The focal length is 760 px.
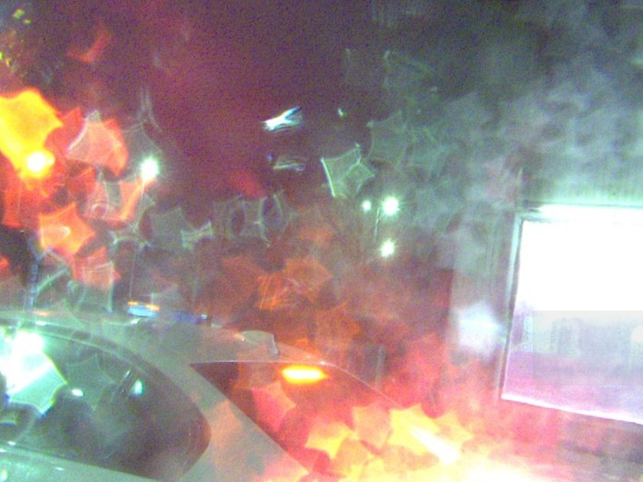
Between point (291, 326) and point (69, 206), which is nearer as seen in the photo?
point (69, 206)

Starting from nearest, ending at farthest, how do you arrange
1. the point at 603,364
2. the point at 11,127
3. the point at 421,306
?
1. the point at 603,364
2. the point at 421,306
3. the point at 11,127

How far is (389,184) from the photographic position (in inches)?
1435

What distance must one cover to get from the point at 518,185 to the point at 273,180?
785 inches

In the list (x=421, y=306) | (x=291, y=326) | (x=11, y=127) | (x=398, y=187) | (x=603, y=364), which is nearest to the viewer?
(x=603, y=364)

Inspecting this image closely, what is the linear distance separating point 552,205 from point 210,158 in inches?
795

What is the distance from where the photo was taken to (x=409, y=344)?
1407cm

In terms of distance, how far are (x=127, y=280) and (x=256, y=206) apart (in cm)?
4068

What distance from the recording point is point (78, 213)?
487 inches

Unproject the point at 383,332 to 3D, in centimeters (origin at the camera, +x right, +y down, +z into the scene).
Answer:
(122, 176, 1510)

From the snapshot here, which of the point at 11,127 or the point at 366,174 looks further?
the point at 11,127

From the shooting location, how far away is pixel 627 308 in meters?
10.3

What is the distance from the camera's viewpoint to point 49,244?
12.4m

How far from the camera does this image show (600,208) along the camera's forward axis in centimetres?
1007

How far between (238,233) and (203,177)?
2.84 metres

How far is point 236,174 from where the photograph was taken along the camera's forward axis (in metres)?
30.0

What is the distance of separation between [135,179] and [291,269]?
718 inches

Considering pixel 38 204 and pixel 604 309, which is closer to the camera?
pixel 604 309

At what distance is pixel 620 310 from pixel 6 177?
56.7 meters

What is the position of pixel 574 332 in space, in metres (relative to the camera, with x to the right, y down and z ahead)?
(3.43, 1.21, 10.48)

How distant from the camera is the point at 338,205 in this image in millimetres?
37887

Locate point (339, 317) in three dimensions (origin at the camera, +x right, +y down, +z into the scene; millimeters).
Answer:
(374, 1608, 16462)

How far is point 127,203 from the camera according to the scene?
244 feet
